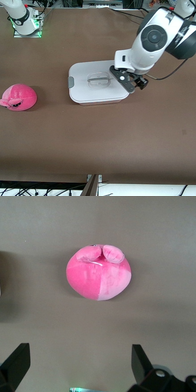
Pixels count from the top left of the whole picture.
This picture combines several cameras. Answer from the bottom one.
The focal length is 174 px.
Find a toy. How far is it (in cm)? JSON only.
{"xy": [98, 272], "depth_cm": 44.1}
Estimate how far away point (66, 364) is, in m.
0.65
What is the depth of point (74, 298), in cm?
59.9
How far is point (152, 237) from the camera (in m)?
0.55
